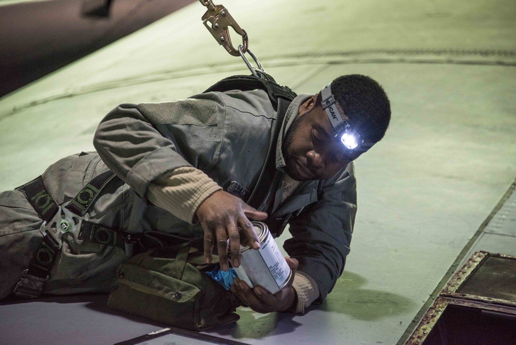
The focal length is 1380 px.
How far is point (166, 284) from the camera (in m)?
2.579
